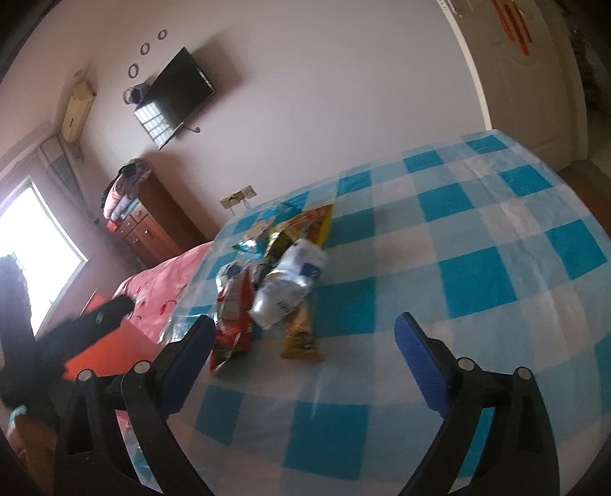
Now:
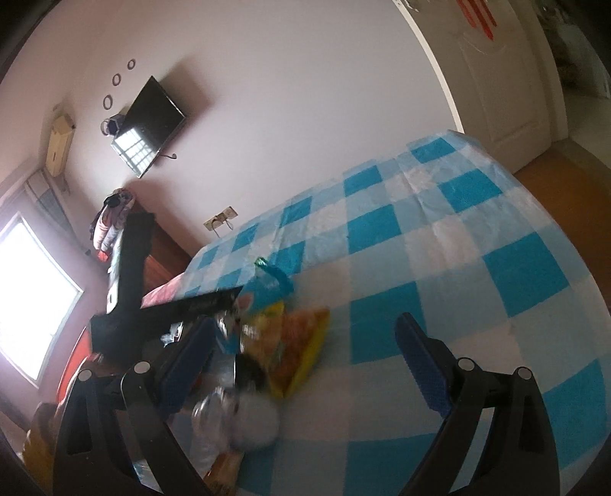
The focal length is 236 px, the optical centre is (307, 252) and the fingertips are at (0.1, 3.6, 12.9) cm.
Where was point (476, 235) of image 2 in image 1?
[537, 216]
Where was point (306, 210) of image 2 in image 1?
[366, 182]
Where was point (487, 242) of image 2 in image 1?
[546, 222]
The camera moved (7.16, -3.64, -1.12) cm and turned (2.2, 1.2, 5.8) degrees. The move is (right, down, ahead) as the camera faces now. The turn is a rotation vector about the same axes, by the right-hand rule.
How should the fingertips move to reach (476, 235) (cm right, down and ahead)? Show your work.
Match in image 1: (537, 216)
Lens distortion: too large to triangulate
Depth ≈ 15.6 cm
Right of the camera ≈ 13.8 cm
Down from the camera ≈ -1.4 cm
From the fingertips = (right, down, depth) - fingertips = (13.8, -1.4, 15.6) - (0.1, 3.6, 12.9) = (13.7, -5.0, 2.7) cm
Between the fingers? no
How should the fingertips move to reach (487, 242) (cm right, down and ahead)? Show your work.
Match in image 1: (546, 222)
Lens distortion: too large to triangulate
Depth ≈ 14.5 cm
Right of the camera ≈ 14.0 cm
Down from the camera ≈ -0.8 cm
From the fingertips = (right, down, depth) - fingertips = (14.0, -0.8, 14.5) - (0.1, 3.6, 12.9) = (13.9, -4.4, 1.6) cm
Between the fingers? no
